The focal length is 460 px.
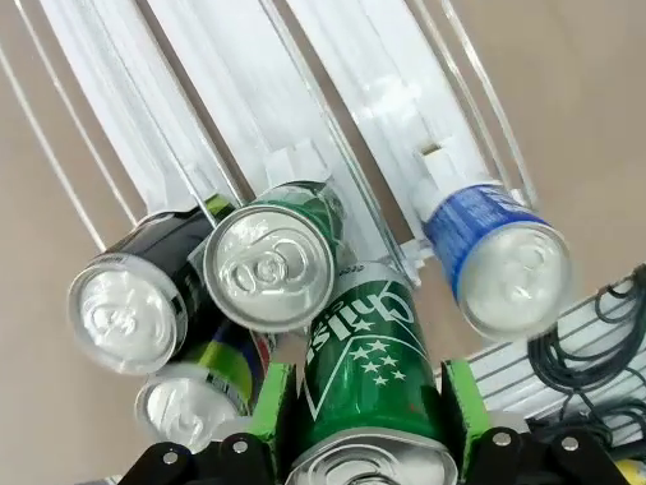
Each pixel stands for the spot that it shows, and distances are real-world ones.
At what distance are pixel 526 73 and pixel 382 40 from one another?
100mm

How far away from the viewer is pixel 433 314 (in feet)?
1.09

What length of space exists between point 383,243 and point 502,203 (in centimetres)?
12.1

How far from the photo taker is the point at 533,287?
17.2 centimetres

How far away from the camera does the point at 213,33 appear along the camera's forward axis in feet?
0.88

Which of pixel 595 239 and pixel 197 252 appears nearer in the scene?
pixel 197 252

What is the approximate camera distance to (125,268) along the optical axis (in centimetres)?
17.6

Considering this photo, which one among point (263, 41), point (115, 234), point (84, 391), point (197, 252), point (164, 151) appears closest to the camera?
point (197, 252)

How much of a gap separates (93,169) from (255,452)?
0.28 meters

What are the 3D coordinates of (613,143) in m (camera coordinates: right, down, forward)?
(0.211, -0.071, 0.285)

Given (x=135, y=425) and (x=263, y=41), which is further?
(x=135, y=425)

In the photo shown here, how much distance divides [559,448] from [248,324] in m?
0.12

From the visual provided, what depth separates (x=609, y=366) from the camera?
48.6cm

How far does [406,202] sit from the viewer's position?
0.30 m

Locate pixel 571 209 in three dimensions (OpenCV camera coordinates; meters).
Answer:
(0.180, -0.024, 0.302)

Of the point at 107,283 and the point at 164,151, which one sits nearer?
the point at 107,283

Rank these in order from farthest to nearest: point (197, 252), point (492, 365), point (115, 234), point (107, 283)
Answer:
point (492, 365), point (115, 234), point (197, 252), point (107, 283)

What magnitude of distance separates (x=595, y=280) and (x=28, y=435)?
573 mm

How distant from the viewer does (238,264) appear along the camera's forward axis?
0.568 feet

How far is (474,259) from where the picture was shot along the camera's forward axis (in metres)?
0.17

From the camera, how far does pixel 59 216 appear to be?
0.32m

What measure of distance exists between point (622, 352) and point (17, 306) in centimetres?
66.6

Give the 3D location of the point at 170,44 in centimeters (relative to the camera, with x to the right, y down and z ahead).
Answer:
(-9.8, -13.0, 27.1)
